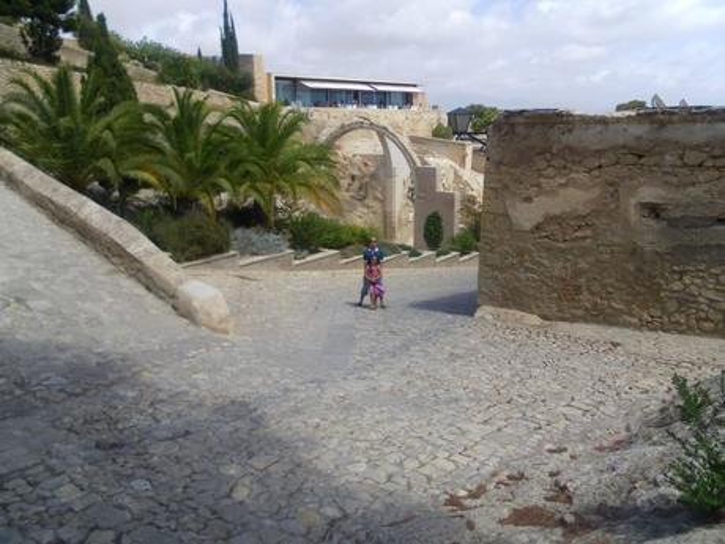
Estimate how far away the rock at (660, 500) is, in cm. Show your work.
Endpoints: (636, 502), (678, 497)
Actual span ≈ 20.1 cm
Apparent span = √((678 − 636)² + (502 − 497)²) = 42 px
Focal length ≈ 690 px
Distance = focal length × actual span / apparent span = 690 × 20.1 / 42 = 330.2 cm
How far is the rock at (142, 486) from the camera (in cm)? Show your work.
Endpoints: (129, 485), (151, 485)
Actual span ≈ 12.3 cm
Apparent span = 151 − 129 = 22 px
Distance = focal length × actual span / apparent span = 690 × 12.3 / 22 = 385.8 cm
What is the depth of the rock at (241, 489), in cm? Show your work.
Endpoints: (241, 479), (241, 501)
Actual span ≈ 13.0 cm
Apparent span = 501 − 479 = 22 px
Distance = focal length × actual span / apparent span = 690 × 13.0 / 22 = 407.7 cm
